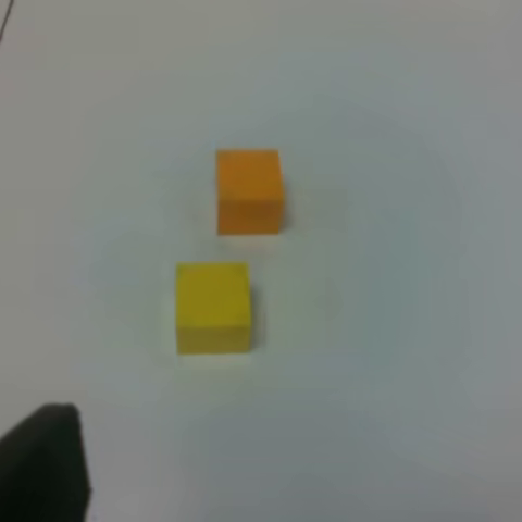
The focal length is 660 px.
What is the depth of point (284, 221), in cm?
44.3
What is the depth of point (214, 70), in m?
0.518
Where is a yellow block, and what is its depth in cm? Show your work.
Position in the image: (214, 308)
Endpoints: (214, 262), (214, 353)
Apparent size = 353 − 262 = 91 px
Actual size ≈ 5.2 cm
Distance from the camera = focal length × actual size / apparent size = 660 × 5.2 / 91 = 37.7 cm
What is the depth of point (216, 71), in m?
0.517
